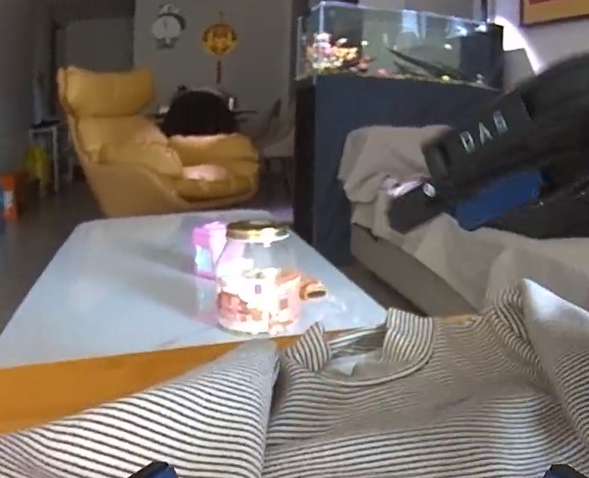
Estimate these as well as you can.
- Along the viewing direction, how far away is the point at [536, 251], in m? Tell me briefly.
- About 1.20 m.
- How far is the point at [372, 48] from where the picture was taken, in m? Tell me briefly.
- 2.57 m from the camera.
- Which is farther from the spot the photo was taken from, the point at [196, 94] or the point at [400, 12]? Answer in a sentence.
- The point at [196, 94] is farther.
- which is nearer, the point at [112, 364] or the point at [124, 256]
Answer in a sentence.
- The point at [112, 364] is in front.
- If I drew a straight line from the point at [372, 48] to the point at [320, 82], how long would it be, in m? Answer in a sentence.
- It comes to 0.35 m.
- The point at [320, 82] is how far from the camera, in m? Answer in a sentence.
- Its depth is about 2.44 m.
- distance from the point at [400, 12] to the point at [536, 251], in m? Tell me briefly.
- About 1.79 m, straight-line.
